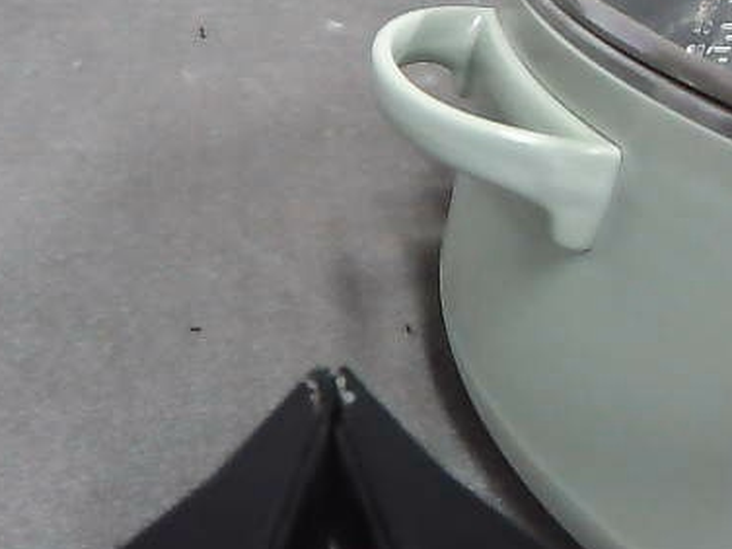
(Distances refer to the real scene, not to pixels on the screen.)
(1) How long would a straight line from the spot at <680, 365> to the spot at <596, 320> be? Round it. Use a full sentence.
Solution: Between the spot at <680, 365> and the spot at <596, 320>, the distance is 2 cm.
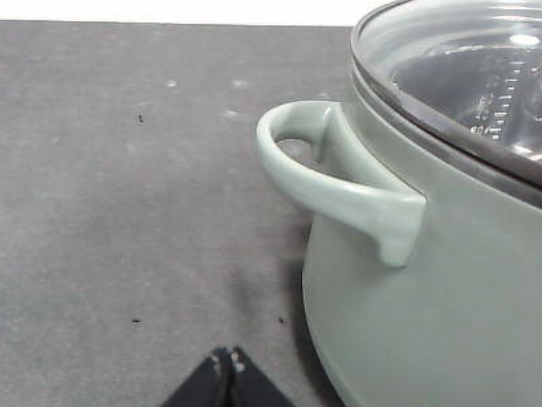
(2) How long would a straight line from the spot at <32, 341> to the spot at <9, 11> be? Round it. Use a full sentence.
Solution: Between the spot at <32, 341> and the spot at <9, 11>, the distance is 55 cm.
